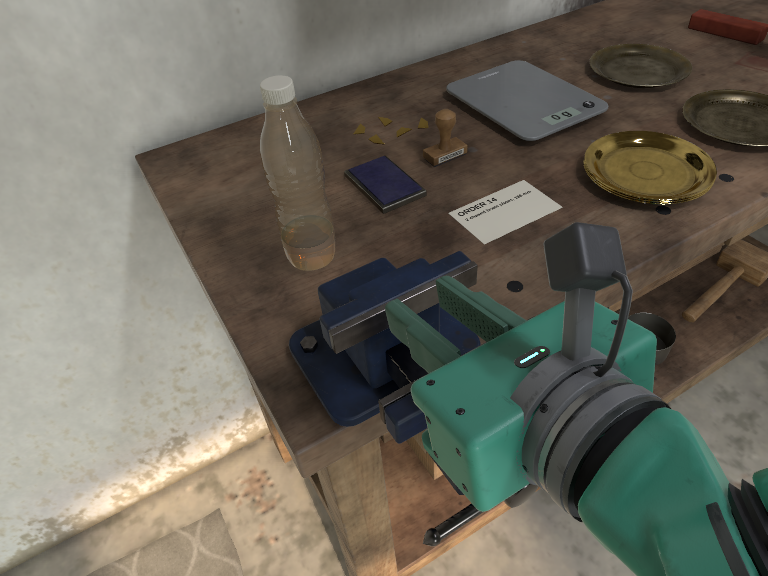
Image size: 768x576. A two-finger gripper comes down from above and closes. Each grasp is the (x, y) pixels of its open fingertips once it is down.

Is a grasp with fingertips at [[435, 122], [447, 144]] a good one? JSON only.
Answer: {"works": true}

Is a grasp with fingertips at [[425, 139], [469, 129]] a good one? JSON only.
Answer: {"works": true}

